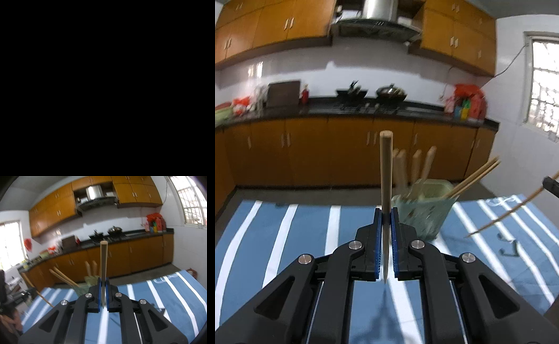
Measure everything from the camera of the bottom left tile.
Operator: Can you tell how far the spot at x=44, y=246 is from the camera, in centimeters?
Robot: about 207.6 cm
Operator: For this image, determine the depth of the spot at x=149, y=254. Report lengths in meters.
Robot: about 1.416 m
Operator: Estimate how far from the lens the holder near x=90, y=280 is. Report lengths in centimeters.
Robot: about 36.9 cm
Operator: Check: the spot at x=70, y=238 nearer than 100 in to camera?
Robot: yes
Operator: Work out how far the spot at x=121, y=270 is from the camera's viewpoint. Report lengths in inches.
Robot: about 61.9 in
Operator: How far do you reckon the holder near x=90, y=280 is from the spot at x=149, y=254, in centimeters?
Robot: about 146.8 cm
